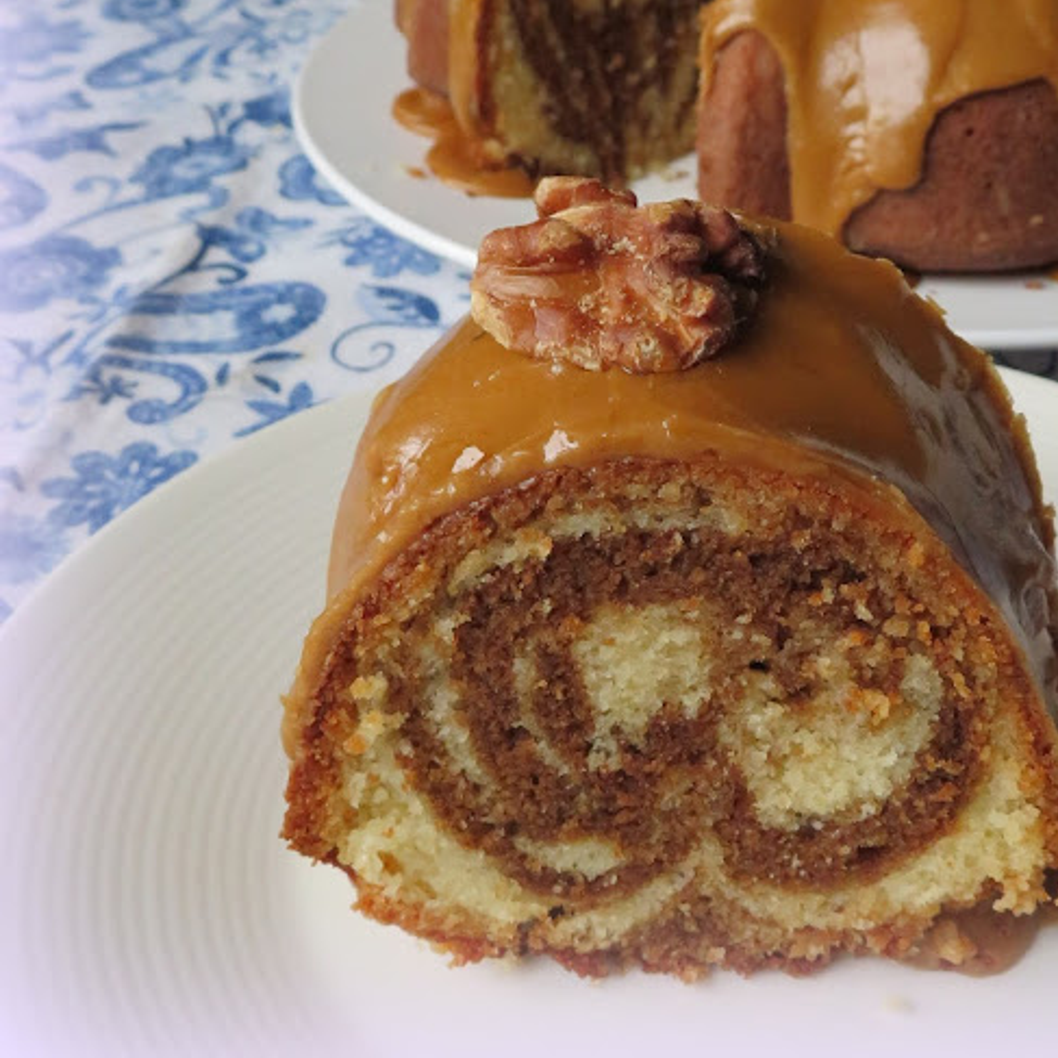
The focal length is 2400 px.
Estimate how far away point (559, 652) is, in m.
0.272
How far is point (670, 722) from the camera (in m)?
0.277
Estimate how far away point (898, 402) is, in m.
0.269
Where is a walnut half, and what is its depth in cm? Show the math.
Pixel: (618, 281)
Opposite edges: (472, 281), (763, 281)
Apparent size = 763 - 472 = 291 px
Actual size ~ 3.2 cm
Distance = focal length * actual size / apparent size = 2400 * 3.2 / 291 = 26.4 cm
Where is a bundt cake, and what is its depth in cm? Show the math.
Pixel: (696, 615)
Opposite edges: (409, 374), (1035, 922)
Apparent size = sqrt((1035 - 409)**2 + (922 - 374)**2) = 832 px
Actual size ~ 9.4 cm
Distance = focal length * actual size / apparent size = 2400 * 9.4 / 832 = 27.1 cm
